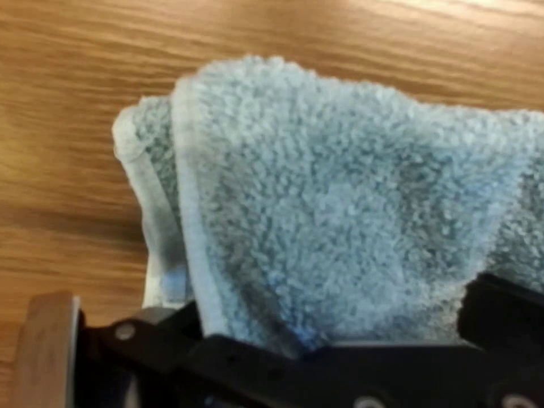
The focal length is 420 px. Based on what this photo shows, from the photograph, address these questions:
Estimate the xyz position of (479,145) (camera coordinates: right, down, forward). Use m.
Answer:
(0.055, -0.015, 0.110)

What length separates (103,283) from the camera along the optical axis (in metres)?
0.14

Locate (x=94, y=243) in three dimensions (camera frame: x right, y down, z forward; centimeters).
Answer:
(-5.6, 1.3, 13.1)

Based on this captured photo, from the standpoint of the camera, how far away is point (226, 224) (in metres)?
0.12

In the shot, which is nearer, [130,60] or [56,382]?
[56,382]

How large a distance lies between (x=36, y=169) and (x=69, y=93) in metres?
0.03

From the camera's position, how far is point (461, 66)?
115 mm

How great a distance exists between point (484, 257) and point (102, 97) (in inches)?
4.75

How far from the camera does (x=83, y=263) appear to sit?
0.13m

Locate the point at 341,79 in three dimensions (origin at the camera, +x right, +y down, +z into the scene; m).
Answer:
(0.020, -0.035, 0.117)

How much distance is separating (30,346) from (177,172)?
5.4 cm

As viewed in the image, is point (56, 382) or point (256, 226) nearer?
point (56, 382)

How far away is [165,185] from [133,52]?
0.124ft

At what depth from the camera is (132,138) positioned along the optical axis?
0.378 feet

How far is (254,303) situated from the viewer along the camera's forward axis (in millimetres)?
121

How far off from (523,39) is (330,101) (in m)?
0.06

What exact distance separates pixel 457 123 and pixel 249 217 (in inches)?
2.42

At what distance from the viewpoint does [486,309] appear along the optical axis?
0.12 m

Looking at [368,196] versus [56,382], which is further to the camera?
[368,196]

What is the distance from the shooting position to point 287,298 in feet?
0.40

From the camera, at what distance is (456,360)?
8.8 cm
